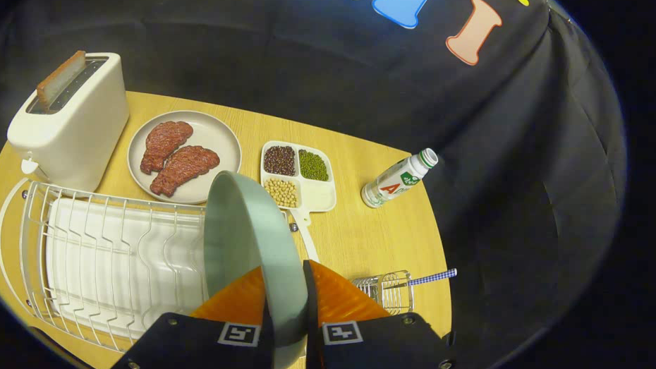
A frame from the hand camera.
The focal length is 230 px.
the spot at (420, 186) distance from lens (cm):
67.0
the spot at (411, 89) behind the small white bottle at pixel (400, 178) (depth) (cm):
17.7
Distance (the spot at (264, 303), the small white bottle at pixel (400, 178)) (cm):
39.2
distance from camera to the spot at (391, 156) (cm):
67.1
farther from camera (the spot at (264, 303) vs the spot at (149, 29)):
spot at (149, 29)
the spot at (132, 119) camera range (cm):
31.8
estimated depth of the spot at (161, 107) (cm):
36.6
